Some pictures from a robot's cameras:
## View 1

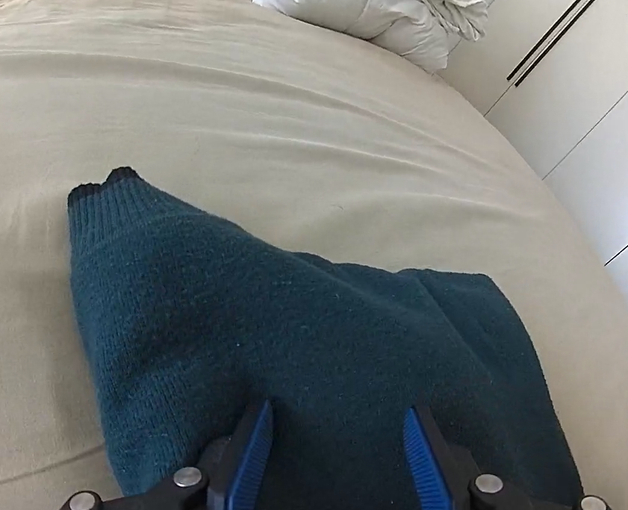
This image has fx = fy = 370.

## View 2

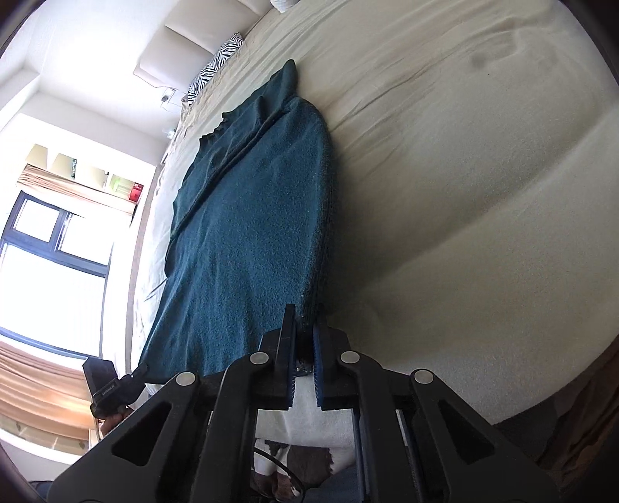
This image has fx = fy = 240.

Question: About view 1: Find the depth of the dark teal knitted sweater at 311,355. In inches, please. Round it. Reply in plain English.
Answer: I'd estimate 5 inches.

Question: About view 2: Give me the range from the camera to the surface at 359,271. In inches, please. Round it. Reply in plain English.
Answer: The surface at 359,271 sits about 7 inches away.

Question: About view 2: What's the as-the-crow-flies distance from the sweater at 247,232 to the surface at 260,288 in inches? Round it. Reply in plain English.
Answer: Around 3 inches, point to point.

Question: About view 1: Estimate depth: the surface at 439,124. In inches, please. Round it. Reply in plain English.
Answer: Approximately 24 inches.

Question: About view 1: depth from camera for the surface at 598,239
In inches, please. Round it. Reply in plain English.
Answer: It's about 48 inches away.

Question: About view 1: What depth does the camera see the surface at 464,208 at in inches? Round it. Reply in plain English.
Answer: Somewhere near 16 inches.

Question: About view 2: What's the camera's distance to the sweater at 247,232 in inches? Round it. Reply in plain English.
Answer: I'd say 12 inches.

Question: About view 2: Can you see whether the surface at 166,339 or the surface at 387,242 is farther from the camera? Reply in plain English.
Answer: It would be the surface at 166,339.

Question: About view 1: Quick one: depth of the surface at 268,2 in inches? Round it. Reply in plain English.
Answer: It's 33 inches away.

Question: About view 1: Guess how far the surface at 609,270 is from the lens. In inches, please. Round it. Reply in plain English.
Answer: It's roughly 46 inches from the lens.

